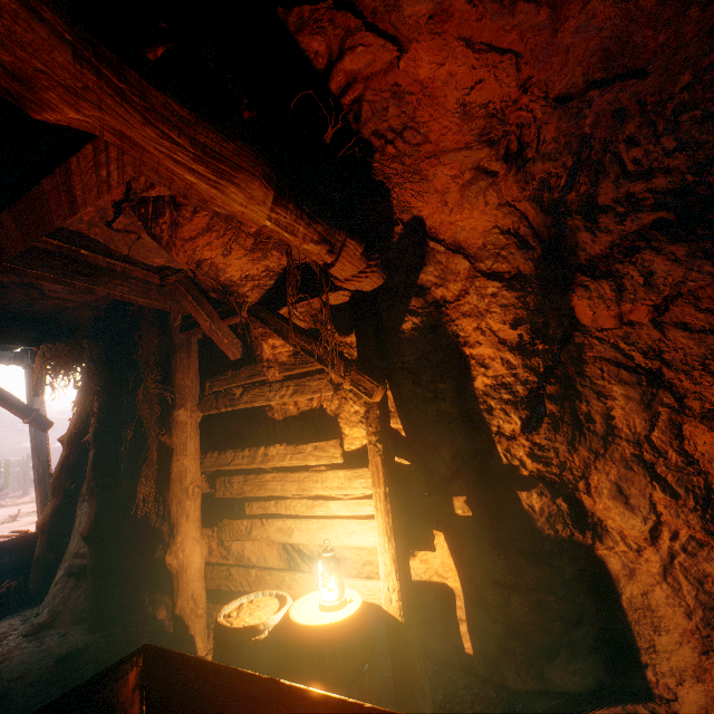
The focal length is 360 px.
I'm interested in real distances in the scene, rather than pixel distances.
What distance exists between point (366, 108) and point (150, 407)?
3.99 meters

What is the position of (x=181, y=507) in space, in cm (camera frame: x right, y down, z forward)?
(-206, 176, 420)

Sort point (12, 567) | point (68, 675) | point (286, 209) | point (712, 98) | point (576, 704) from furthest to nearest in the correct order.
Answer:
1. point (12, 567)
2. point (68, 675)
3. point (576, 704)
4. point (712, 98)
5. point (286, 209)

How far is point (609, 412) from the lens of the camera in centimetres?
294

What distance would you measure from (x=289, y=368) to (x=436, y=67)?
2953mm

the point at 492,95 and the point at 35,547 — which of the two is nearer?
the point at 492,95

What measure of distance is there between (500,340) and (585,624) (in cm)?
257

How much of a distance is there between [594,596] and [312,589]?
2.56 meters

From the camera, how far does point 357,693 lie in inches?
99.2

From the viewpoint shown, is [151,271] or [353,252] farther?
[151,271]

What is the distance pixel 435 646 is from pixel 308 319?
3.69 meters

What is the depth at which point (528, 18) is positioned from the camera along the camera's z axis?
1.86 meters

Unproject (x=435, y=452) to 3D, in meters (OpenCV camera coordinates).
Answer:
(0.74, 0.89, 3.35)

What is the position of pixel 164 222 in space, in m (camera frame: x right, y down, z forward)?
(-1.64, -1.15, 3.04)

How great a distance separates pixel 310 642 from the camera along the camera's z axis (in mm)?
2562

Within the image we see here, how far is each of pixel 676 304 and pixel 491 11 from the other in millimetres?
2414

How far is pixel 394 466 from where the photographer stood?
323 cm

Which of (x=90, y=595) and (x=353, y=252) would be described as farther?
(x=90, y=595)

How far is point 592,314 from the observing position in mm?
2986

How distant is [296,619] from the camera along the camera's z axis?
8.91 ft

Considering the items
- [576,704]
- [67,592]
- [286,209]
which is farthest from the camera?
[67,592]

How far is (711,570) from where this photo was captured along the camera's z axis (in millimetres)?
2629

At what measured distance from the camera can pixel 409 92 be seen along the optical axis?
220cm
